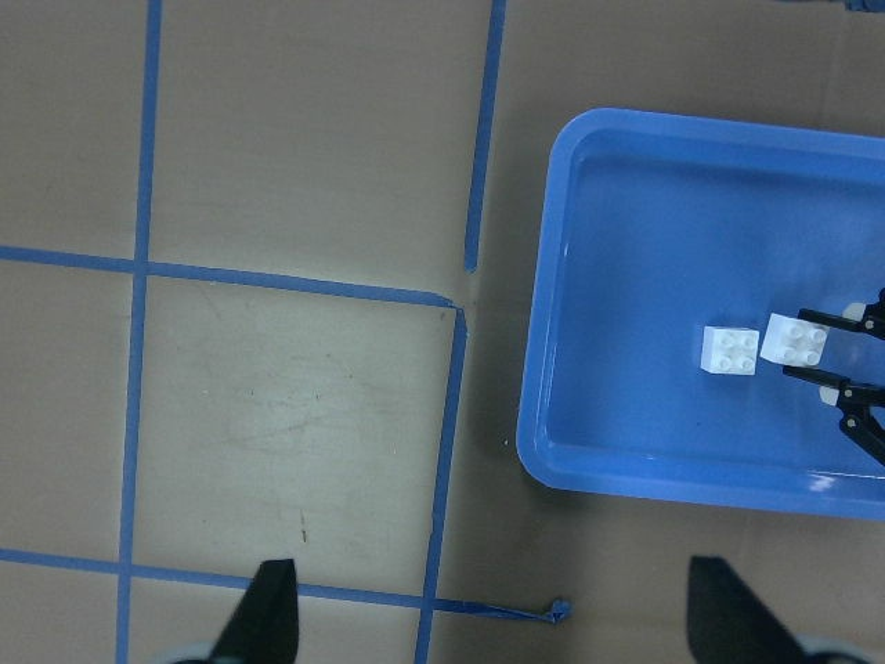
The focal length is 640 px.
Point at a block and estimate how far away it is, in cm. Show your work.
Position in the image: (729, 346)
Edges: (703, 349), (755, 352)
Span in the image = sqrt((755 - 703)**2 + (352 - 349)**2) = 52 px
Actual span ~ 3.7 cm
Distance = focal length * actual span / span in the image = 640 * 3.7 / 52 = 45.5 cm
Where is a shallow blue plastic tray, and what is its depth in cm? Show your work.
Position in the image: (686, 224)
Edges: (698, 502), (736, 124)
Span in the image = sqrt((736 - 698)**2 + (502 - 124)**2) = 380 px
Actual span ~ 26.5 cm
Distance = focal length * actual span / span in the image = 640 * 26.5 / 380 = 44.6 cm
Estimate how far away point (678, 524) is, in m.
0.497
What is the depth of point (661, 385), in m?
0.482
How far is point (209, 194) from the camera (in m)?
0.470
